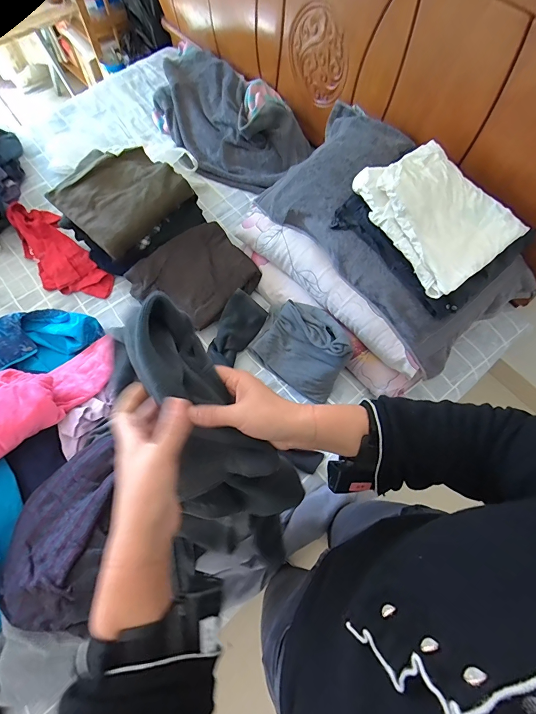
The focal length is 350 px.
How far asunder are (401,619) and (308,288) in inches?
30.70

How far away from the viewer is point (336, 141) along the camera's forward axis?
936 millimetres

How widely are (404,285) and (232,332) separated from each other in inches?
17.51

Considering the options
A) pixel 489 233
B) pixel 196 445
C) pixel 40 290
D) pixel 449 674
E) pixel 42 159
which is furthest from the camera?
pixel 42 159

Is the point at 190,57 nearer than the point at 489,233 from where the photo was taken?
No

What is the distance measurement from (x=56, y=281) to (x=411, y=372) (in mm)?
993

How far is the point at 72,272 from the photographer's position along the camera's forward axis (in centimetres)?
101.0

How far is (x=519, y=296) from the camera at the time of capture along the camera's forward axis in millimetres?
900

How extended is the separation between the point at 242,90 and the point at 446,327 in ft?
3.38

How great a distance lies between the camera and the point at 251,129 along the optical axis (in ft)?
3.72

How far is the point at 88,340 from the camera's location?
90.7cm

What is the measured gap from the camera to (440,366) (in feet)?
2.68

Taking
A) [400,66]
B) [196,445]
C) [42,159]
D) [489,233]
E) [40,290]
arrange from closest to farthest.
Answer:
[196,445] < [489,233] < [400,66] < [40,290] < [42,159]

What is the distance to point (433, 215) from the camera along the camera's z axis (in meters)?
0.74

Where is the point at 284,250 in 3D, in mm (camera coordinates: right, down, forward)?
(44, -279, 907)

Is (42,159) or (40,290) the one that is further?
(42,159)

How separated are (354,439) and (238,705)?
114.4 centimetres

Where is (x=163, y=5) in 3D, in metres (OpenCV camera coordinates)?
(-0.401, -1.351, 1.333)

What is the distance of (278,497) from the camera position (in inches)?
15.91

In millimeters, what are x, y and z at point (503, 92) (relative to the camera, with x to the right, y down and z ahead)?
(517, -581, 760)

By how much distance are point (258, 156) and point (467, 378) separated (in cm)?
96.5

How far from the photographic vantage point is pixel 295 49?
1031 mm

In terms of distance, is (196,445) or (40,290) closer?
(196,445)
